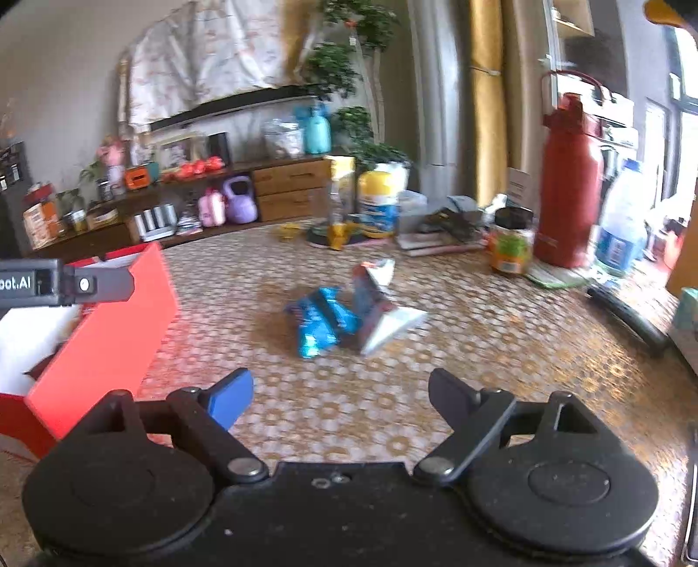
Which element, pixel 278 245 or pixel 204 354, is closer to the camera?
pixel 204 354

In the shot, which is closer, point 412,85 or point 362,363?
point 362,363

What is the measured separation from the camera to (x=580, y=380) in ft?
0.788

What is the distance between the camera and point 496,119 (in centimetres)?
123.7

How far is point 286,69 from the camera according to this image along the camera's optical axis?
1416 millimetres

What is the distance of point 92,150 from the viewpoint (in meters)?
1.526

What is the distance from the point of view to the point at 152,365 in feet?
1.043

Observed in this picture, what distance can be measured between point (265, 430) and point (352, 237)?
382mm

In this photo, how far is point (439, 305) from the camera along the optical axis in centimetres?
36.7

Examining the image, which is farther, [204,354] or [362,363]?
[204,354]

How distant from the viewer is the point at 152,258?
0.343 meters

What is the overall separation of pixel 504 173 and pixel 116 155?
7.313 ft

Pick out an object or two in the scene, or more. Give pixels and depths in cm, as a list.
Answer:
- red flask (569,192): 35.6 cm
- jar (511,242): 37.7 cm
- blue snack packet (321,321): 31.8 cm

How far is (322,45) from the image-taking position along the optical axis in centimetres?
127.9

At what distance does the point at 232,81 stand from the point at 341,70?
586 millimetres

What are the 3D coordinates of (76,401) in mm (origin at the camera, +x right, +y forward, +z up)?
(-212, 184, -82)

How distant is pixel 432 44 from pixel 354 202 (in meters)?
1.279

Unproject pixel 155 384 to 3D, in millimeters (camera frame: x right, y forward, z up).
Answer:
(-197, 291, -91)
